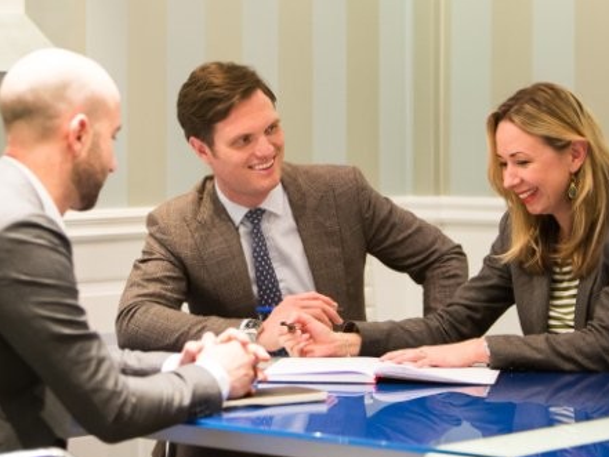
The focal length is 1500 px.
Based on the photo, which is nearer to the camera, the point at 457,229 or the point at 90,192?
the point at 90,192

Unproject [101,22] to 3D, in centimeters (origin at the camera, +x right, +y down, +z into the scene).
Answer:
(-64, -65, 473)

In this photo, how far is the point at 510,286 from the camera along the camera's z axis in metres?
3.85

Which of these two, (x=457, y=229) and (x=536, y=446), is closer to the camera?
(x=536, y=446)

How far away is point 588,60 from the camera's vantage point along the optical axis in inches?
201

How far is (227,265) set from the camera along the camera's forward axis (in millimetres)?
3936

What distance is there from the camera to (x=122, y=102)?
4.76 metres

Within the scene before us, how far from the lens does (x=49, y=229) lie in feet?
8.73

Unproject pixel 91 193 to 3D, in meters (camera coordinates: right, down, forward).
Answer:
(-0.42, -0.07, 2.94)

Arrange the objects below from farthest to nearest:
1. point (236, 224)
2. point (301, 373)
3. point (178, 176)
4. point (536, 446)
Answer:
point (178, 176)
point (236, 224)
point (301, 373)
point (536, 446)

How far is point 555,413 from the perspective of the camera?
287cm

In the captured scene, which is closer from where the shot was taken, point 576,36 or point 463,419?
point 463,419

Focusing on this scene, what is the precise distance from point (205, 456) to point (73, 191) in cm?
114

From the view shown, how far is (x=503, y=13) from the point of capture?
5334mm

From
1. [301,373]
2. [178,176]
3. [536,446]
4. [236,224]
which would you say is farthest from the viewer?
[178,176]

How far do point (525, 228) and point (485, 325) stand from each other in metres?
0.31

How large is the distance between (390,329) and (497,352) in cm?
39

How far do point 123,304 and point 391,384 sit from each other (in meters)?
0.91

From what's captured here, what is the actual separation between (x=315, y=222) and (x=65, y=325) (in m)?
1.54

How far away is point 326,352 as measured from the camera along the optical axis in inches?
141

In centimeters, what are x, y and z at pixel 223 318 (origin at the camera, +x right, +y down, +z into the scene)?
(-21, 23, 387)

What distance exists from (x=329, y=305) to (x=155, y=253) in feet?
1.86

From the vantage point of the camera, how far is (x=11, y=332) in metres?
2.64
